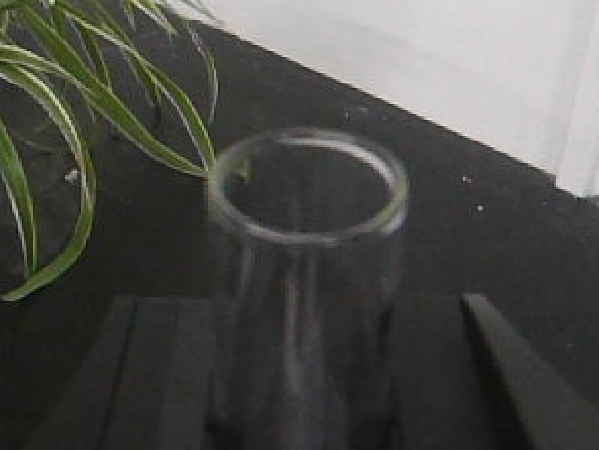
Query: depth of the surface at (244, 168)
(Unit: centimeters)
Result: 9.6
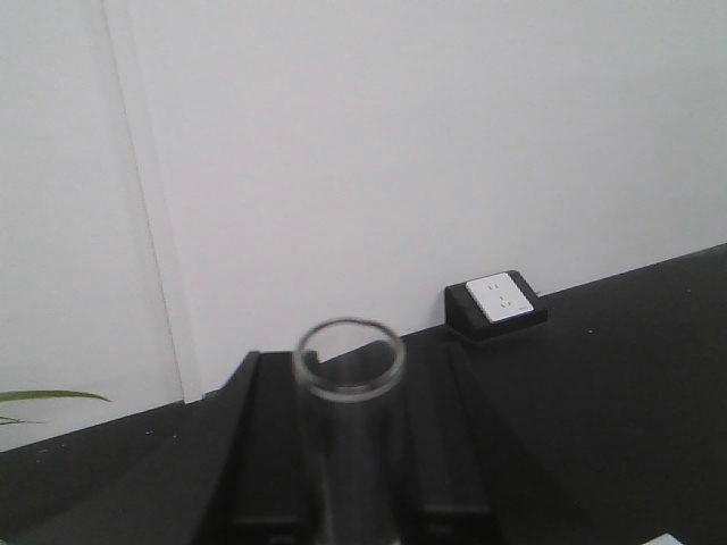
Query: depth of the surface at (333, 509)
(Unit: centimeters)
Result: 9.4
